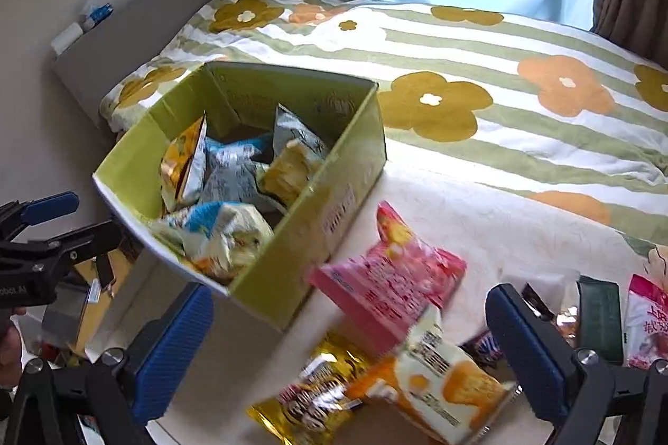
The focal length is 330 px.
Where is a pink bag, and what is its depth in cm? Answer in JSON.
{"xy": [389, 284], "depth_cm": 26.5}
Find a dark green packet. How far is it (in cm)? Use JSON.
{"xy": [598, 320], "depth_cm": 21.1}
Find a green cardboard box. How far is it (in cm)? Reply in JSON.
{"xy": [262, 257], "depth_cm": 22.7}
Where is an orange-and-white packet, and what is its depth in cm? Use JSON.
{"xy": [442, 400], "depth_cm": 19.9}
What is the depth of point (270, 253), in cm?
23.4
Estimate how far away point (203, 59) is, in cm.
99.3
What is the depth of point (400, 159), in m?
0.653
